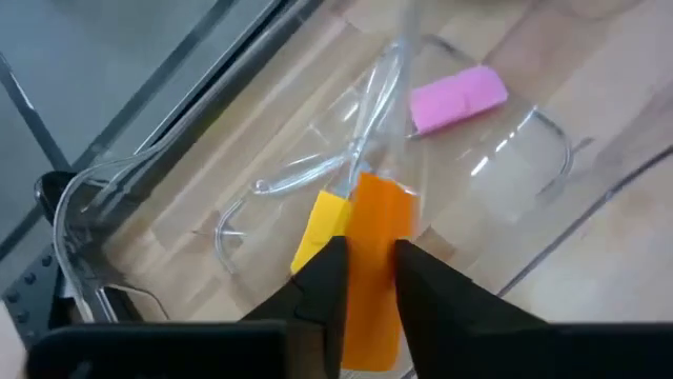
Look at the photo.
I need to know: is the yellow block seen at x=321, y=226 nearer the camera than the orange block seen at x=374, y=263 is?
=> no
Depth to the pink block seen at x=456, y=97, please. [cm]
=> Roughly 24.1 centimetres from the viewpoint.
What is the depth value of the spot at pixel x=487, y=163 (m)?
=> Approximately 0.234 metres.
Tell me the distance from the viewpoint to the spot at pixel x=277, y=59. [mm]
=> That's 299 millimetres.
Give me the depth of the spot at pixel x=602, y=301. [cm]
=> Somewhere near 20.1 centimetres.
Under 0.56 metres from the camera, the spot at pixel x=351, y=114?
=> yes
